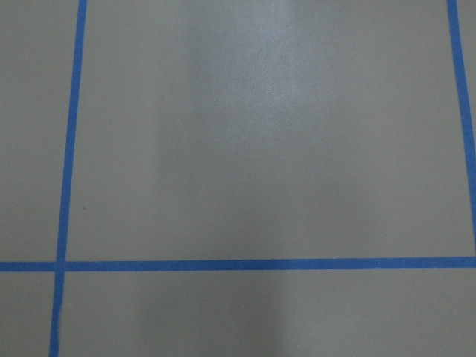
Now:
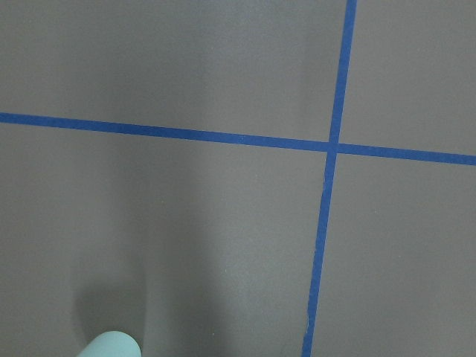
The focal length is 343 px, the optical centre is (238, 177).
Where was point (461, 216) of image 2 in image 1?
out of view
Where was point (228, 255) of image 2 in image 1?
out of view
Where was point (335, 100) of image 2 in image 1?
[471, 210]
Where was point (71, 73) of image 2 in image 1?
[194, 213]
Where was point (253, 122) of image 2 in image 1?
[387, 243]
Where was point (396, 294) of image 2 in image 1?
out of view
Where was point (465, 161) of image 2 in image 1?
out of view
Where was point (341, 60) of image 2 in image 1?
[467, 169]
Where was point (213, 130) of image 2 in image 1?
[344, 256]
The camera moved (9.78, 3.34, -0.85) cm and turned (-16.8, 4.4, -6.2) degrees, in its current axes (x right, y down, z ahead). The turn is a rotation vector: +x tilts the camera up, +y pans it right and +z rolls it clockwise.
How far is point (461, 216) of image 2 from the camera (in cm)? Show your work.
Same point in image 1: out of view, so can't triangulate
Estimated depth ≈ 36.2 cm
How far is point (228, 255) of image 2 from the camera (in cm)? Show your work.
Same point in image 1: out of view, so can't triangulate
Estimated depth ≈ 36.6 cm
